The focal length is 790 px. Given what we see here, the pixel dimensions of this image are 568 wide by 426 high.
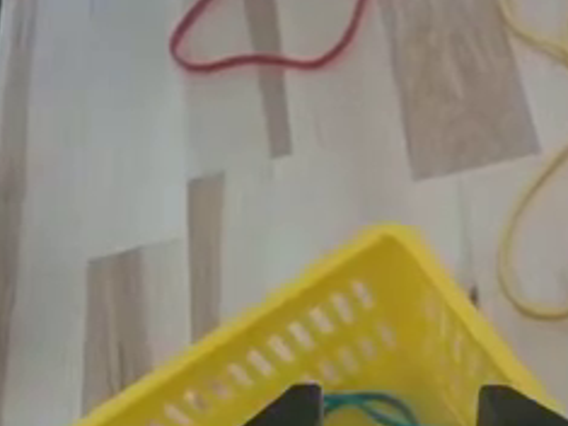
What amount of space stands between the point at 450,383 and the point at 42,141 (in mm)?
215

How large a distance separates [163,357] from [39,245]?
81mm

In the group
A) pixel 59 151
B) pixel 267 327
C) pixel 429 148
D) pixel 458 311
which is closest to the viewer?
pixel 458 311

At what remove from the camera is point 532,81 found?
29.2 cm

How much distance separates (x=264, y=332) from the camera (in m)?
0.22

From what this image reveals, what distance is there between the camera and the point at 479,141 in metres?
0.29

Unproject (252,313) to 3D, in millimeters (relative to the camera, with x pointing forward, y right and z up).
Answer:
(214, -8, -28)

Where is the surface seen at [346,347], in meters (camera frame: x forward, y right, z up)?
(0.237, 0.019, -0.041)

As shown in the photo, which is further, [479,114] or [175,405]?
[479,114]

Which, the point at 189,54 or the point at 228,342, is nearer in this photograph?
the point at 228,342

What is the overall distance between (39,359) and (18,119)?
0.12 meters

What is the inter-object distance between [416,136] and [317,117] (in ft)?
0.14

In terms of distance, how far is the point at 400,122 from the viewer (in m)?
0.30

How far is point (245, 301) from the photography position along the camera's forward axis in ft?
0.93

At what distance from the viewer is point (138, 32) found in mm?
370

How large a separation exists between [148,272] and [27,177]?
8.2 cm

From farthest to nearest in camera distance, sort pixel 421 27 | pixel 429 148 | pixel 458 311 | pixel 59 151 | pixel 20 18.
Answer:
1. pixel 20 18
2. pixel 59 151
3. pixel 421 27
4. pixel 429 148
5. pixel 458 311

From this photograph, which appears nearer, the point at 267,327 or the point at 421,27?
the point at 267,327

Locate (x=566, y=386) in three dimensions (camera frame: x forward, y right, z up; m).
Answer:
(0.232, 0.087, -0.053)

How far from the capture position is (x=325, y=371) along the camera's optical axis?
24.1 centimetres

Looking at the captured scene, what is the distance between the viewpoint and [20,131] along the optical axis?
36.1 centimetres

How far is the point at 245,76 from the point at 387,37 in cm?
6.1

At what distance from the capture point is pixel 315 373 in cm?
24.0
